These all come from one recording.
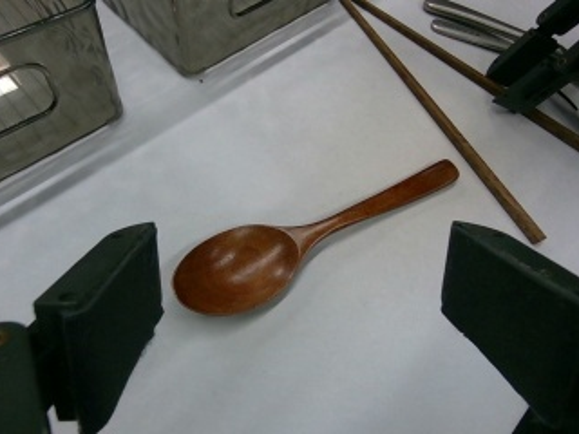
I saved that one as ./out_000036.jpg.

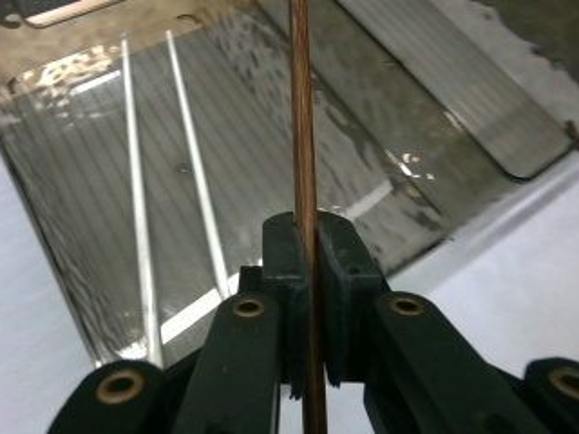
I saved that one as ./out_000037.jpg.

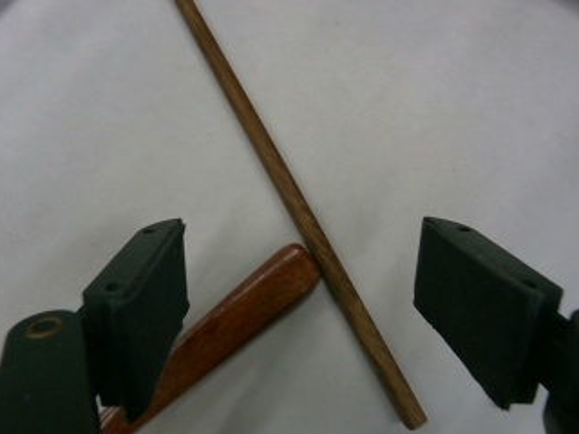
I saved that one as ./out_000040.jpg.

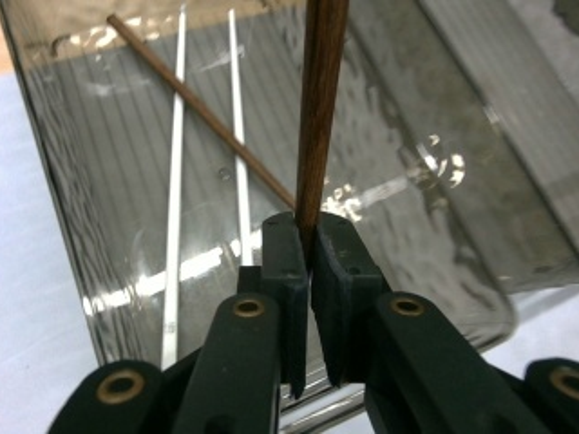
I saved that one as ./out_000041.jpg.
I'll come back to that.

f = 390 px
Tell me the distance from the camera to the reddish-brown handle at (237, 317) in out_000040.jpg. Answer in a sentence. The photo places the reddish-brown handle at (237, 317) in out_000040.jpg at a depth of 11.8 cm.
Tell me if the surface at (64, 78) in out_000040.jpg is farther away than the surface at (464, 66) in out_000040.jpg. no
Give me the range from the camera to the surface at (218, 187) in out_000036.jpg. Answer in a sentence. Relative to the camera, the surface at (218, 187) in out_000036.jpg sits at a depth of 22.3 cm.
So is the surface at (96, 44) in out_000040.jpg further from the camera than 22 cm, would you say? no
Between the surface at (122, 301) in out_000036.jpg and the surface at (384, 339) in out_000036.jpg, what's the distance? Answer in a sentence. The 3D distance between the surface at (122, 301) in out_000036.jpg and the surface at (384, 339) in out_000036.jpg comes to 15.7 cm.
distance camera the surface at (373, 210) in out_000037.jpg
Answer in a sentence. The camera's distance to the surface at (373, 210) in out_000037.jpg comes out to 25.7 cm.
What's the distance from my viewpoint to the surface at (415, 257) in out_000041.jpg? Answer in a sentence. From the lens, the surface at (415, 257) in out_000041.jpg is about 24.4 cm away.
